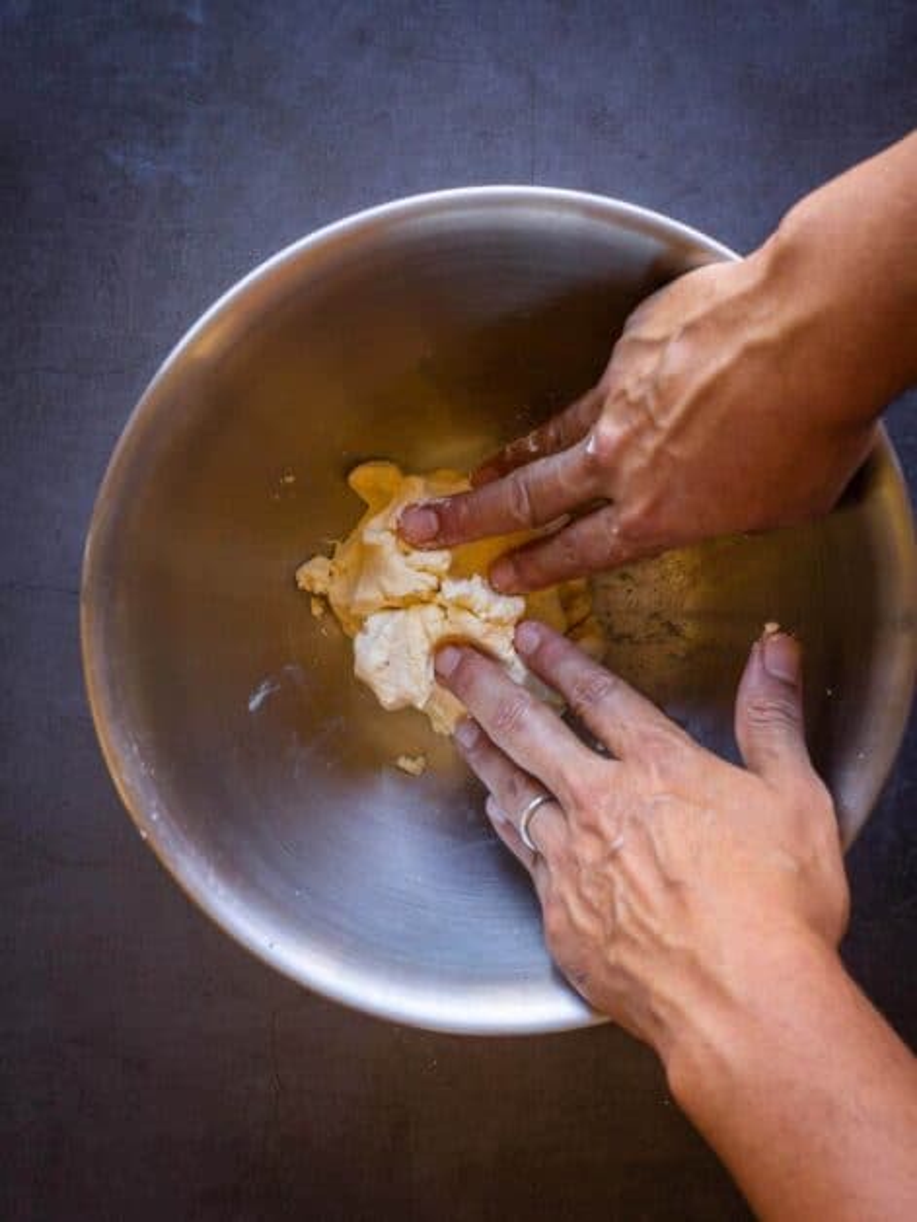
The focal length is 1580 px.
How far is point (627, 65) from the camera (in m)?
0.682
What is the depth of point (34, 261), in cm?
68.7
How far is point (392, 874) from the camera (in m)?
0.618
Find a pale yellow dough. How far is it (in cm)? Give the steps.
Pixel: (429, 596)
Edges: (335, 545), (600, 650)
Size in pixels = sqrt((600 - 335)^2 + (650 - 545)^2) = 285 px
Physical size: about 11.5 cm
Depth = focal length * physical size / size in pixels = 1580 * 11.5 / 285 = 63.8 cm
